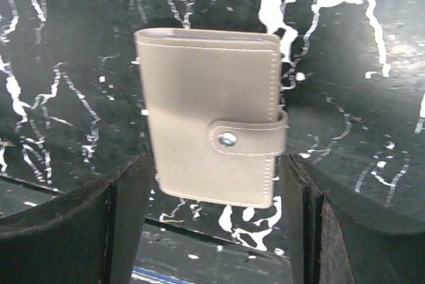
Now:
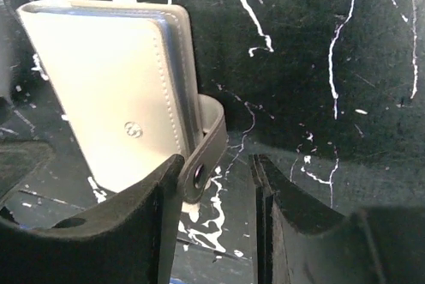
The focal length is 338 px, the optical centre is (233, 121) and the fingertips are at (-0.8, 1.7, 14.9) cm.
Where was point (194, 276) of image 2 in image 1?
[214, 279]
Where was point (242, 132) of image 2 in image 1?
[331, 138]
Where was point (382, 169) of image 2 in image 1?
out of view
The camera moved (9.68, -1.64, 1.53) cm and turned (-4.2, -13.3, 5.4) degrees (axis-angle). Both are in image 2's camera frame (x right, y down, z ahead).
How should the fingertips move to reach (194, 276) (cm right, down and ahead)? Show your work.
Same point in image 1: (214, 279)
Lens distortion: small
Corrected for the turn = (214, 279) rotated by (4.2, 13.3, -5.4) degrees = (306, 250)
Shift in x = 306 - 194 = 112 px
Pixels from centre = 306 - 233 = 73 px
Depth = (focal length * move right - pixels from centre * move ahead) / shift = (338 * 9.68 - 73 * 1.53) / 112 = (3271.84 - 111.69) / 112 = 3160.15 / 112 = 28.2 cm
Right of the camera = (x - centre x) * depth / focal length = (194 - 233) * 28.2 / 338 = -3.3 cm
Down from the camera = (y - centre y) * depth / focal length = (276 - 121) * 28.2 / 338 = 12.9 cm
Offset = (right, down, depth) - fingertips = (-3.3, 12.9, 28.2) - (-0.8, 1.7, 14.9) = (-2.5, 11.2, 13.3) cm
Between the fingers? no
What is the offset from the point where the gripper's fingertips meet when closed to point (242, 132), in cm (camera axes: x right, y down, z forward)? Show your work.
Same point in image 1: (331, 138)
Lens distortion: small
Corrected for the turn = (331, 138) rotated by (4.2, 13.3, -5.4) degrees = (424, 99)
Shift in x = 424 - 242 = 182 px
Pixels from centre = 424 - 233 = 191 px
Depth = (focal length * move right - pixels from centre * move ahead) / shift = (338 * 9.68 - 191 * 1.53) / 182 = (3271.84 - 292.23) / 182 = 2979.61 / 182 = 16.4 cm
Right of the camera = (x - centre x) * depth / focal length = (242 - 233) * 16.4 / 338 = 0.4 cm
Down from the camera = (y - centre y) * depth / focal length = (132 - 121) * 16.4 / 338 = 0.5 cm
Offset = (right, down, depth) - fingertips = (0.4, 0.5, 16.4) - (-0.8, 1.7, 14.9) = (1.2, -1.2, 1.5) cm
Between the fingers? no
